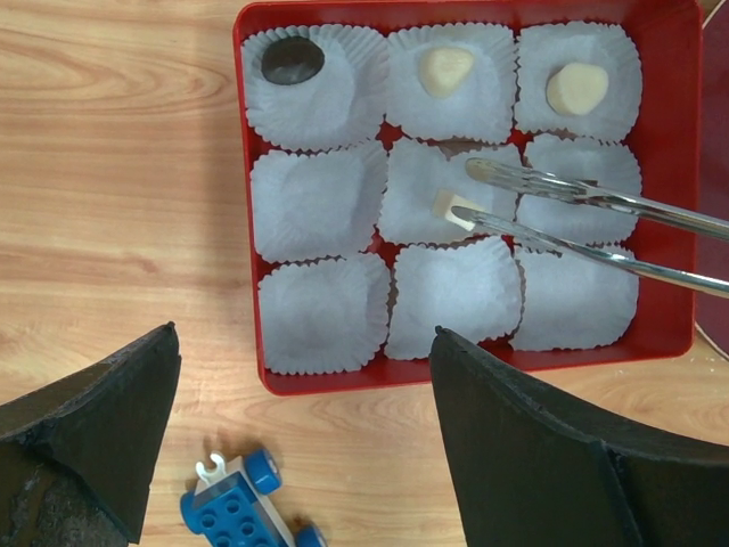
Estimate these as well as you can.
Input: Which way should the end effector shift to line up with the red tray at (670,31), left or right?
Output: right
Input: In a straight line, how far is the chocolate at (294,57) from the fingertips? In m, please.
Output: 0.194m
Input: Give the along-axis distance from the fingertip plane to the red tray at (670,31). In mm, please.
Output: 202mm
